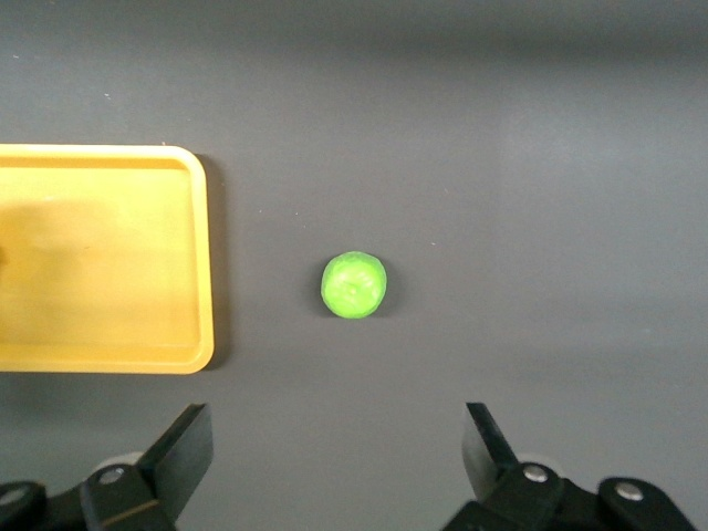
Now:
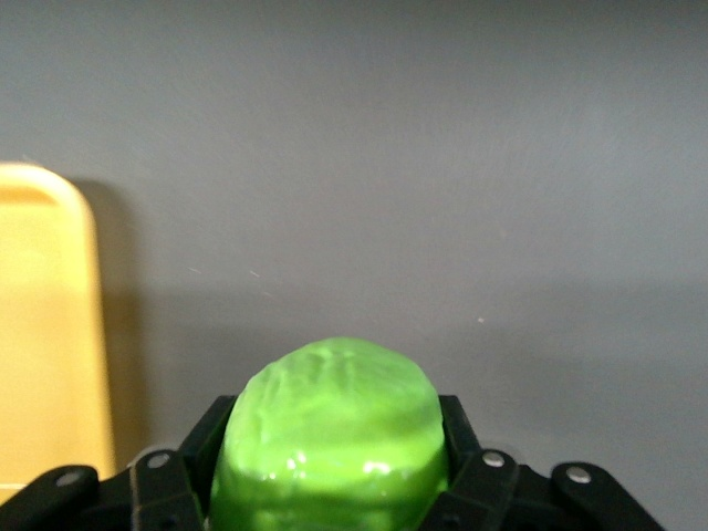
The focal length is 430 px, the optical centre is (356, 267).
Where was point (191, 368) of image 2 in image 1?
[256, 271]
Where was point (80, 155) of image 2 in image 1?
[193, 141]
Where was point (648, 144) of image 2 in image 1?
[528, 139]
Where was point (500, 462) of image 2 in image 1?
on the gripper
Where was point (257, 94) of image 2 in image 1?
[299, 106]
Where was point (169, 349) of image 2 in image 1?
[243, 258]
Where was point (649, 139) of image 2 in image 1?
[529, 136]
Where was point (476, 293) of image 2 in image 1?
[427, 226]
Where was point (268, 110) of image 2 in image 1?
[306, 116]
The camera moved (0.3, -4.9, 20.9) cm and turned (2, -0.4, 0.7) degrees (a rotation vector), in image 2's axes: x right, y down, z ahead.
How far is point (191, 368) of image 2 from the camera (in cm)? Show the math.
In image 1: (256, 271)
Lens distortion: small
Without the rotation = (256, 271) rotated by (-2, 0.4, -0.7) degrees = (259, 287)
Parallax in y = 287 - 368 = -81 px
Pixels from centre = 287 - 267 = 20 px
Depth = (focal length * move down - pixels from centre * move ahead) / parallax = (430 * (-4.9) - 20 * 20.9) / (-81) = (-2107 - 418) / (-81) = -2525 / (-81) = 31.2 cm
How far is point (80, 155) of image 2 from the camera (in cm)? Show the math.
In image 1: (193, 141)
Lens distortion: small
Without the rotation = (193, 141) rotated by (-2, 0.4, -0.7) degrees = (197, 159)
Parallax in x = 197 - 80 = 117 px
Pixels from centre = 197 - 356 = -159 px
Depth = (focal length * move right - pixels from centre * move ahead) / parallax = (430 * 0.3 - (-159) * 20.9) / 117 = (129 - (-3323.1)) / 117 = 3452.1 / 117 = 29.5 cm
